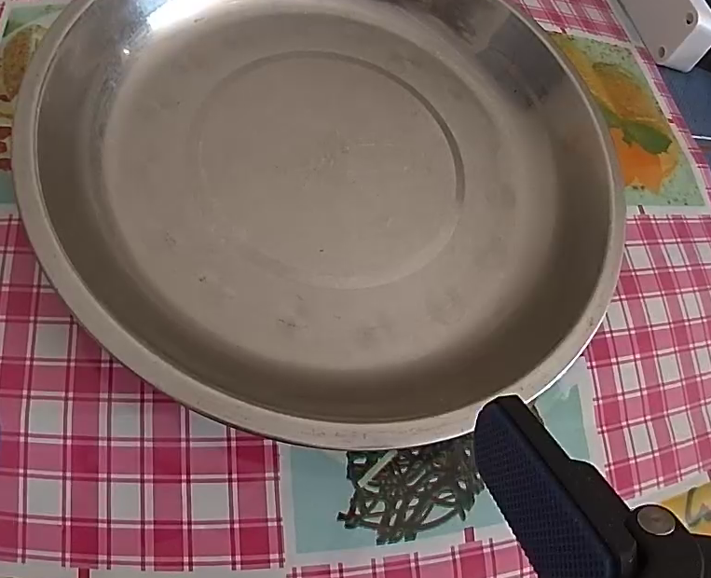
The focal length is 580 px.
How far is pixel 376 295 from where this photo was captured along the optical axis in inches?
8.10

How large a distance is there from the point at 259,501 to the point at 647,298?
7.24 inches

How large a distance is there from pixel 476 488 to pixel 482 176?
125mm

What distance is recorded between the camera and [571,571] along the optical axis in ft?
0.251

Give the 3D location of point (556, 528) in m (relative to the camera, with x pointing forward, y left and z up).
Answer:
(0.082, -0.033, -0.038)

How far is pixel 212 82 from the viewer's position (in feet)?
0.733

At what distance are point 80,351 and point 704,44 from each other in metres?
0.381

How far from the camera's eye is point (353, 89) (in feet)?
0.789

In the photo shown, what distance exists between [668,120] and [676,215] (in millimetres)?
70

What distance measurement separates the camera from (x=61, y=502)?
5.95 inches

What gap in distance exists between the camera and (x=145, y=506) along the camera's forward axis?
15.8 cm

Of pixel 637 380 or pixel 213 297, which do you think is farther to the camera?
pixel 637 380

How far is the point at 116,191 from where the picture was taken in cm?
19.2

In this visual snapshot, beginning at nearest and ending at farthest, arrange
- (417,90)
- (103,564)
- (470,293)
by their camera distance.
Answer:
(103,564) < (470,293) < (417,90)

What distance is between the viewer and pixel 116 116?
202 millimetres

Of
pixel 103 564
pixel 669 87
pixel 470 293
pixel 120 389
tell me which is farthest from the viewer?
pixel 669 87

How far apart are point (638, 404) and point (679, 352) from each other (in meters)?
0.037

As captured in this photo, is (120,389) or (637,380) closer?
(120,389)

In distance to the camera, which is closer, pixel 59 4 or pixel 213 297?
pixel 213 297

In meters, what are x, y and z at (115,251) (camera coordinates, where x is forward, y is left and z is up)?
(0.180, 0.080, 0.012)

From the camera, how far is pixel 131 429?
166mm

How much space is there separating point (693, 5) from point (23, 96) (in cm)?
36.4

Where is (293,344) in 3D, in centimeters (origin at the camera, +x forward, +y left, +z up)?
(19.1, 2.1, -1.9)
